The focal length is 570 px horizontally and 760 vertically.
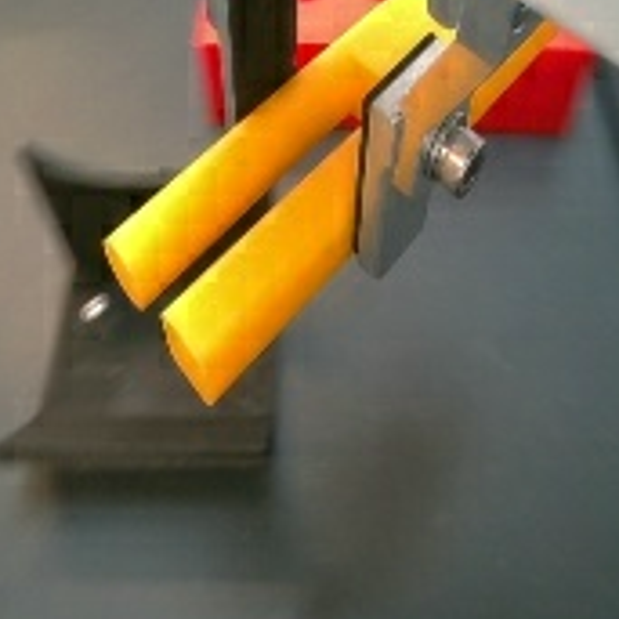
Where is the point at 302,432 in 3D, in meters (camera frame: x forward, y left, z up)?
(0.281, 0.004, -0.045)

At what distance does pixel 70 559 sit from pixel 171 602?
5.1 cm

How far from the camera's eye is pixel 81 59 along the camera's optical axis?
1.335ft

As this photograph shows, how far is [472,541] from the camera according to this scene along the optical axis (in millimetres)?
258

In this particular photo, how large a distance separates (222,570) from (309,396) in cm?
7.5

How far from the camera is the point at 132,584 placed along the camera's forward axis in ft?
0.831

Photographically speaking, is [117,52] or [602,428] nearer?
[602,428]

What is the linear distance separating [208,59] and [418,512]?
0.228 meters

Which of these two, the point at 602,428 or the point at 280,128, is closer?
the point at 280,128

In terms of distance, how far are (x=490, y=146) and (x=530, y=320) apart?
9.7 cm

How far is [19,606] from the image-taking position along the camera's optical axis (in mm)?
250

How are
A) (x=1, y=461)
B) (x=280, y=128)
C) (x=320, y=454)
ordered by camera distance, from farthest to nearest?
(x=320, y=454) → (x=1, y=461) → (x=280, y=128)

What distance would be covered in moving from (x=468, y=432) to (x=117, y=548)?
0.562 ft

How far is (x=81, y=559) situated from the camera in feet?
0.847

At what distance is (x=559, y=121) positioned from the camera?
0.351 metres

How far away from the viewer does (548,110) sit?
34.6cm

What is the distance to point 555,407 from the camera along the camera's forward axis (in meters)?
0.283

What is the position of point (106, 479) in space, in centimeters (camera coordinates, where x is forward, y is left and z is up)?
(27.4, 9.9, -6.2)

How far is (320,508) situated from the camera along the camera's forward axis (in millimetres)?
266

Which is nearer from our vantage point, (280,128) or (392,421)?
(280,128)

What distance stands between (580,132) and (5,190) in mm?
370

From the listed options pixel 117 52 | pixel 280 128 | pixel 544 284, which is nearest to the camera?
pixel 280 128

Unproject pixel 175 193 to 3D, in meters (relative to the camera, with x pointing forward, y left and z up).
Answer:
(0.143, 0.034, 0.022)
